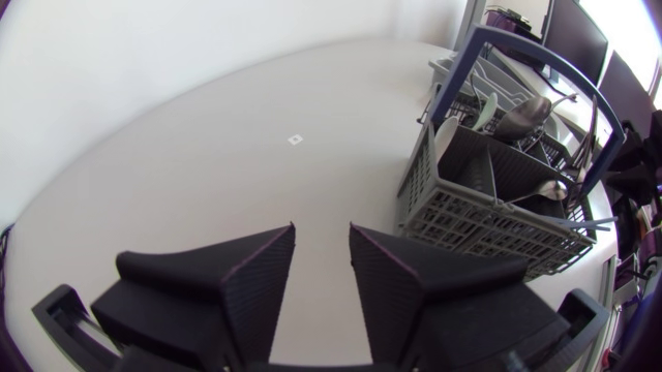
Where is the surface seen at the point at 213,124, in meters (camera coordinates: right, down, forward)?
(-0.174, -0.071, 0.346)

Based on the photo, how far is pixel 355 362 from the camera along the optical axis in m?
0.15

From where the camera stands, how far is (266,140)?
0.33m

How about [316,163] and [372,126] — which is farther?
[372,126]

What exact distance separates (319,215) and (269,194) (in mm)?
63

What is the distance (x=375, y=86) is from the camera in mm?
436

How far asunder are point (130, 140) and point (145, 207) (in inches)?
6.92

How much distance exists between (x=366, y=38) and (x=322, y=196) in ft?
1.95

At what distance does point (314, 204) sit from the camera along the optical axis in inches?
10.27

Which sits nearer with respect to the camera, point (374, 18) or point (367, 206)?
point (367, 206)

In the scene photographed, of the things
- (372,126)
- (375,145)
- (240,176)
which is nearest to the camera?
(240,176)

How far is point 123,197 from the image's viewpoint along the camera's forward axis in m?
0.25

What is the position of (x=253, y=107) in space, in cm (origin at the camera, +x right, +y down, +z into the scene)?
(-11.4, -10.2, 37.6)

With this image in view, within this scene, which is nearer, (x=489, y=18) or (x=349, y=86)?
(x=349, y=86)

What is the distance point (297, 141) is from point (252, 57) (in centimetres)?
29.8

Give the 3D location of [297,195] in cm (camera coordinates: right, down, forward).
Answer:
(-2.7, 3.1, 26.7)

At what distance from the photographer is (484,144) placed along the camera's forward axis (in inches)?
8.05

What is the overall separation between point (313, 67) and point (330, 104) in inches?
5.93

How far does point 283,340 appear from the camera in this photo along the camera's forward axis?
0.17 m

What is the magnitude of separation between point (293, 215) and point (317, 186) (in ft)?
0.15

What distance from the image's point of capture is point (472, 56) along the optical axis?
15.2 cm

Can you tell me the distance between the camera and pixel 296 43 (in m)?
0.54

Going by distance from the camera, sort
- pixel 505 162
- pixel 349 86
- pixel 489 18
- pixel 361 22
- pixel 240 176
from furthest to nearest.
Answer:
pixel 489 18
pixel 361 22
pixel 349 86
pixel 240 176
pixel 505 162
